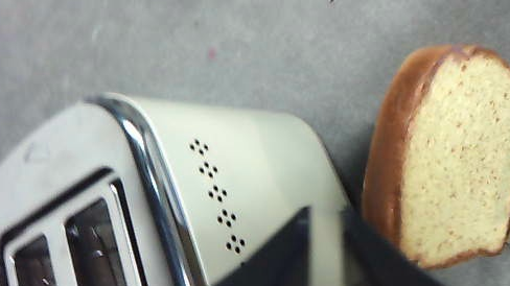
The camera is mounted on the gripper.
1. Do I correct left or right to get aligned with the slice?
To grasp the slice, the jaws have to slide right.
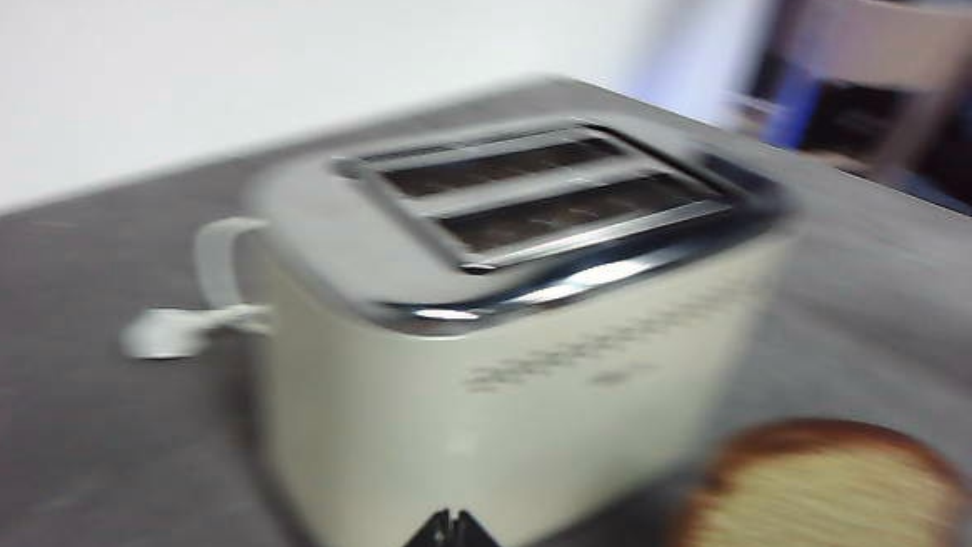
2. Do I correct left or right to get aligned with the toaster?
To grasp the toaster, the jaws have to slide right.
